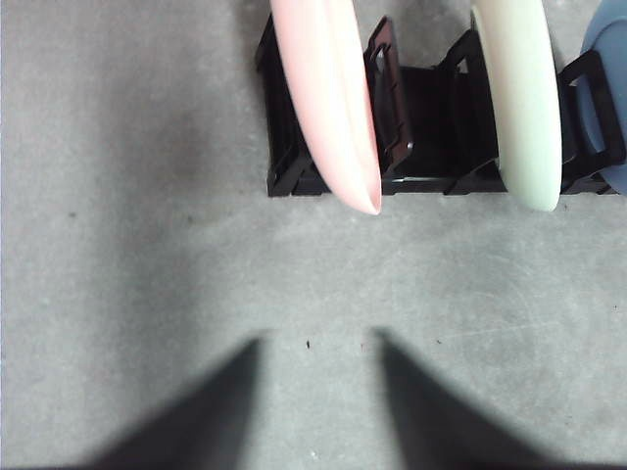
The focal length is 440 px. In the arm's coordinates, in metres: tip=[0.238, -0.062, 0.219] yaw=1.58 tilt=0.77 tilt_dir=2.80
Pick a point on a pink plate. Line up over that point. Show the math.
Pink plate: pixel (328, 98)
Spot straight below the gripper: (230, 375)
Error right in the image ≈ 0.023 m
Error up in the image ≈ 0.130 m
Image right, in the arm's axes = (cos(yaw), sin(yaw)) = (cos(1.58), sin(1.58)) = (-0.009, 1.000)
Image up, in the arm's axes = (-sin(yaw), cos(yaw)) = (-1.000, -0.009)
Move = error right × image right + error up × image up = 0.023 × (-0.009, 1.000) + 0.130 × (-1.000, -0.009) = (-0.130, 0.022) m
Goal = tip + move = (0.238, -0.062) + (-0.130, 0.022) = (0.108, -0.040) m
Distance to move = √((-0.130)² + 0.022²) = 0.132 m
Lined up before moving (within 0.02 m)? 0.132 ≥ 0.02, so no
